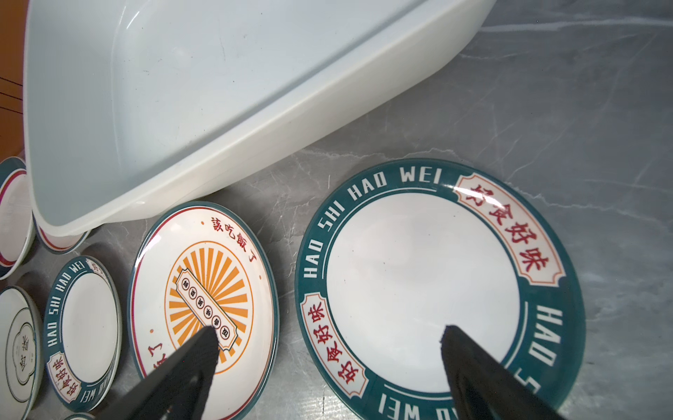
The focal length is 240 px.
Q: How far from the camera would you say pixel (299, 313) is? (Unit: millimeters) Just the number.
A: 192
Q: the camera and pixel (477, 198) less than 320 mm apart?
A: yes
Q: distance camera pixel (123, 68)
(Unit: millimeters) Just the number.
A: 328
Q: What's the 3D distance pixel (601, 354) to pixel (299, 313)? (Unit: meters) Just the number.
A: 0.190
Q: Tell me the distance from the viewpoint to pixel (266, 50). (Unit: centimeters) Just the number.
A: 24.7
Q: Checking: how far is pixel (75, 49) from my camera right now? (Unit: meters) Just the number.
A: 0.296
